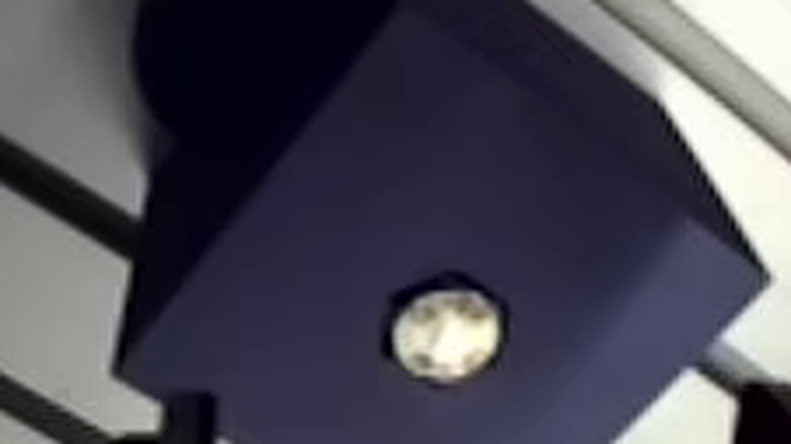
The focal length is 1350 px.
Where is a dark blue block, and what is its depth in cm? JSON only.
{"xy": [421, 148], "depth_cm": 18.9}
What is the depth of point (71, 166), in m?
0.270
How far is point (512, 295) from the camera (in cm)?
20.1
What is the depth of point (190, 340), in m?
0.206
